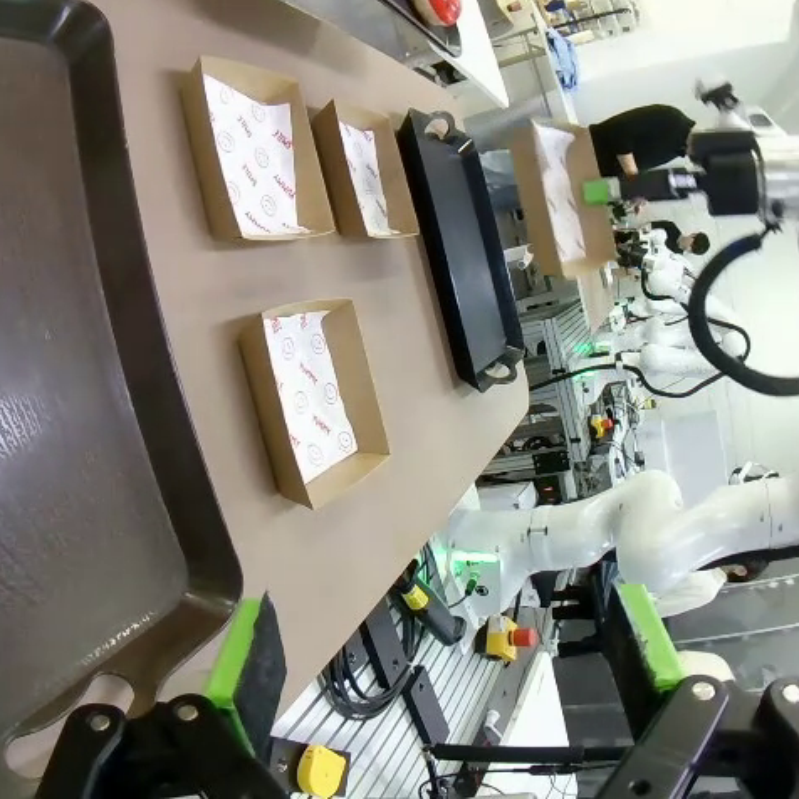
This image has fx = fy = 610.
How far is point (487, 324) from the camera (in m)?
0.910
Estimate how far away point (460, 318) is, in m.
0.763
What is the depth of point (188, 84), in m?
0.376
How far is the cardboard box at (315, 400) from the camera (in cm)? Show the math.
True size: about 15.5 cm
Endpoints: (291, 305), (340, 494)
Size in pixels = sqrt((340 - 291)^2 + (494 - 305)^2) = 195 px
Depth = focal length * true size / size in pixels = 610 * 15.5 / 195 = 48.5 cm
